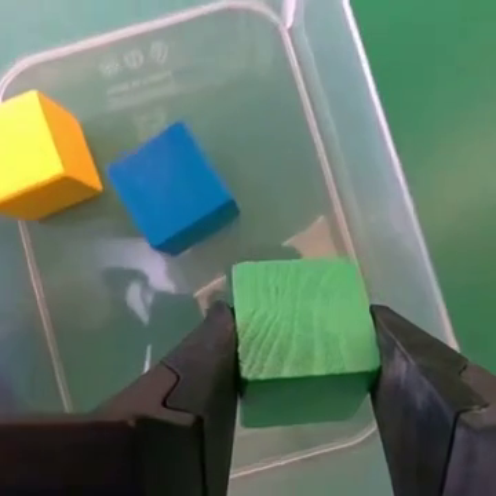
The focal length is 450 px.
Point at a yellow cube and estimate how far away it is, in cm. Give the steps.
Position in the image: (21, 145)
Endpoints: (4, 102), (46, 214)
Size in pixels = sqrt((46 - 4)**2 + (214 - 102)**2) = 120 px
True size ~ 4.1 cm
Distance = focal length * true size / size in pixels = 450 * 4.1 / 120 = 15.4 cm
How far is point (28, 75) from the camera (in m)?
0.178
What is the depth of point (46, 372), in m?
0.175
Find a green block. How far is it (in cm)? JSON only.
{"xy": [306, 331], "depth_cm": 9.3}
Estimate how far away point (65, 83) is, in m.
0.177
